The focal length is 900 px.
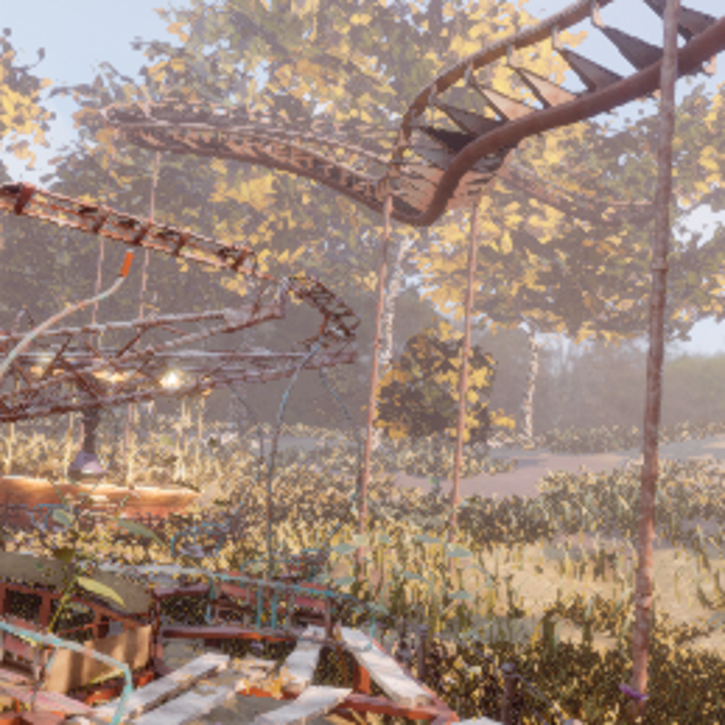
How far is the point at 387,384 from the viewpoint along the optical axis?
131 feet

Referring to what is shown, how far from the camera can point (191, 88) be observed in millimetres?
72472

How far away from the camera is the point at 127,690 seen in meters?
4.49

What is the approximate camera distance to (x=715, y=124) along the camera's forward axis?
49.5 m

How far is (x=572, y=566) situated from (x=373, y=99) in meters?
41.8

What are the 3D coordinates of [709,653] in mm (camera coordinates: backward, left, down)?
(-18627, -6545, 5647)

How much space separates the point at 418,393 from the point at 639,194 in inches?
809

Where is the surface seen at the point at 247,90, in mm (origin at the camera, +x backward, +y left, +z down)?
(-69014, 9348, -21190)

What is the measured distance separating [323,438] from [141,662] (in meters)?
67.5

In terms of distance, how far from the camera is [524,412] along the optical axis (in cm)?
6657

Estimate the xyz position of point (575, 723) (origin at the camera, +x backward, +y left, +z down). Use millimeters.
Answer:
(-7720, -1675, 2965)

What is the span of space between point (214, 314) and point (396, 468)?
46899 mm

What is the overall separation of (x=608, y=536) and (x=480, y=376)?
1069 centimetres

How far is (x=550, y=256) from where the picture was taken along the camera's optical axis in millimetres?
60701

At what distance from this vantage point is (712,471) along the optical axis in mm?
44878

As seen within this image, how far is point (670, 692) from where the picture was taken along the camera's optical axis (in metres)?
13.6

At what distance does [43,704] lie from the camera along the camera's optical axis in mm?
4400

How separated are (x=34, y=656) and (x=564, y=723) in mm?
4967
